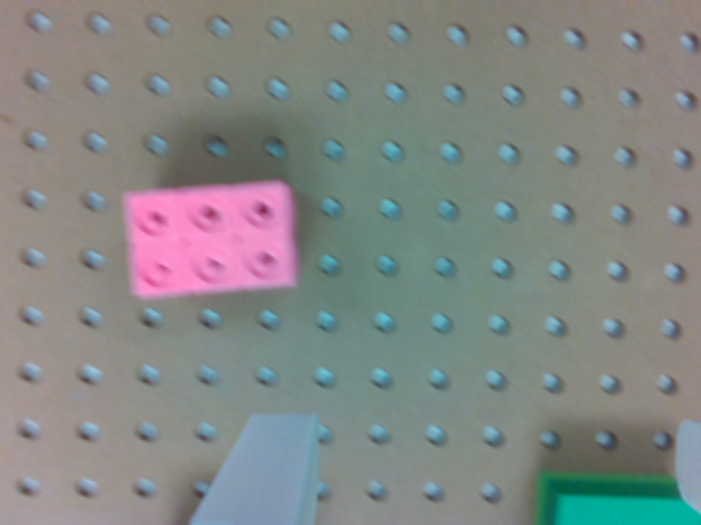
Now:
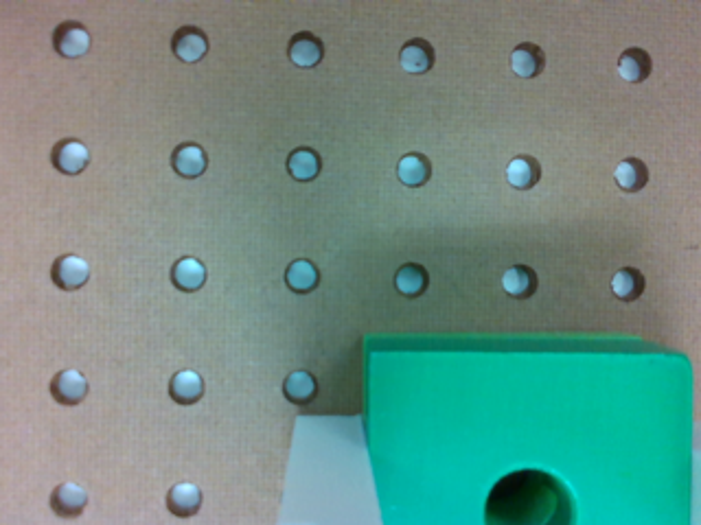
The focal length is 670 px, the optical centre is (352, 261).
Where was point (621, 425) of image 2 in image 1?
out of view
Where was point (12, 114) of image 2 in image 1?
[356, 360]
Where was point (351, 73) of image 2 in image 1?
[524, 336]
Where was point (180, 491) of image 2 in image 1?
out of view
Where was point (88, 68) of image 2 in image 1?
[393, 337]
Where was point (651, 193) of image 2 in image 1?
[681, 397]
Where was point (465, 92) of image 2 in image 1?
[583, 346]
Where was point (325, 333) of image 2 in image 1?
[509, 468]
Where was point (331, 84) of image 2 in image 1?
[513, 342]
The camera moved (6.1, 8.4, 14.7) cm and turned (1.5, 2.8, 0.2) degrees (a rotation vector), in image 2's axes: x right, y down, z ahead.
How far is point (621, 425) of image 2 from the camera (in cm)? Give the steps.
In image 1: out of view, so can't triangulate
Estimated depth ≈ 13.0 cm
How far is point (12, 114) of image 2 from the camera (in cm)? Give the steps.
In image 1: (356, 360)
Lens distortion: small
Without the rotation = (356, 360) rotated by (-1.5, -2.8, -0.2) degrees = (324, 378)
Parallax in x = 324 − 12 = 312 px
Pixels from centre = 324 − 352 = -28 px
Depth = (focal length × move right − pixels from centre × move ahead) ÷ parallax = (670 × 6.1 − (-28) × 14.7) ÷ 312 = (4087 − (-411.6)) ÷ 312 = 4498.6 ÷ 312 = 14.4 cm
